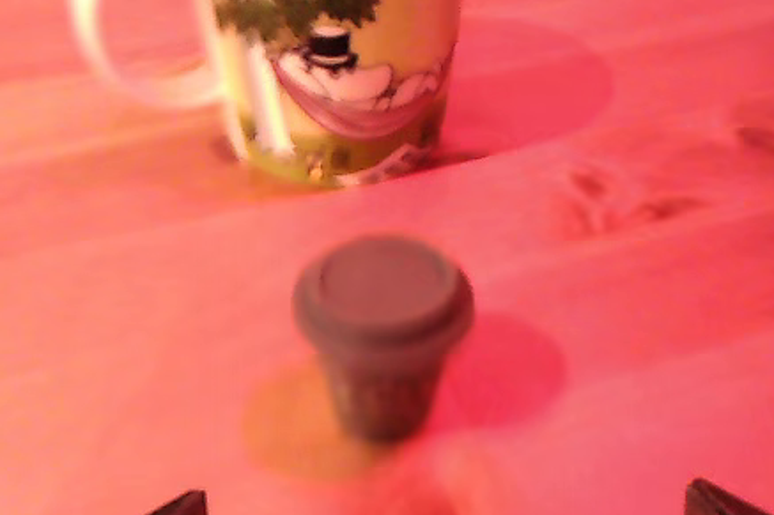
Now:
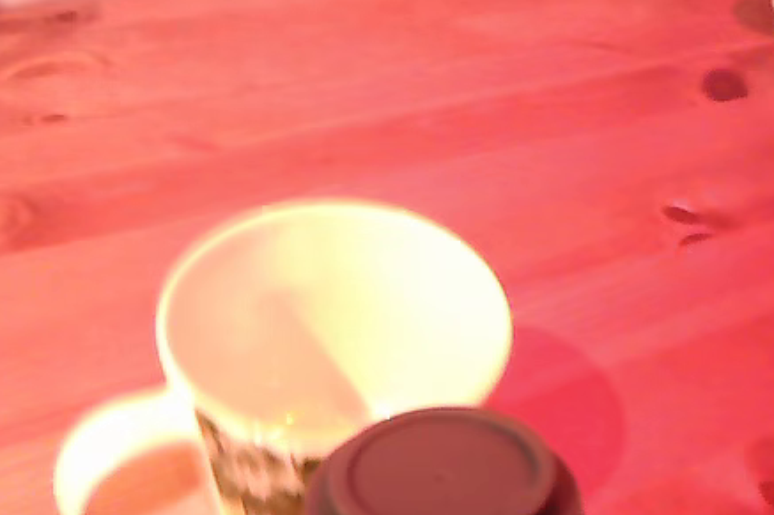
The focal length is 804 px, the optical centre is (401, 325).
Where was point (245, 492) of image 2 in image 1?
[232, 0]
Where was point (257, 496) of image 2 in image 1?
out of view
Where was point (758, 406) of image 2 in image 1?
[747, 80]
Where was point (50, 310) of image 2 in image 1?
out of view
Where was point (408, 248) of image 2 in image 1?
out of view
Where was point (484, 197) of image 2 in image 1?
out of view
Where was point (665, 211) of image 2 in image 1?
out of view
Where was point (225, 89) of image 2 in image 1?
out of view
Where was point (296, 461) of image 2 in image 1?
out of view
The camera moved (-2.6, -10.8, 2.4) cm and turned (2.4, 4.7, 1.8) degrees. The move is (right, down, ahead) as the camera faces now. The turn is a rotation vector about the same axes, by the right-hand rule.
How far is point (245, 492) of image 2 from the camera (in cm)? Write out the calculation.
Same point in image 1: (232, 0)
Lens distortion: small
Corrected for the turn = (232, 0) rotated by (-2.4, -4.7, -1.8) degrees = (155, 39)
Shift in y = 39 - 492 = -453 px
Pixels from centre = 39 - 325 = -286 px
Depth = (focal length * move down - pixels from centre * move ahead) / shift = (804 * (-10.8) - (-286) * 2.4) / (-453) = (-8683.2 - (-686.4)) / (-453) = -7996.8 / (-453) = 17.7 cm
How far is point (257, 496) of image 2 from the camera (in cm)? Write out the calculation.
Same point in image 1: out of view, so can't triangulate
Depth by eye: about 17.4 cm
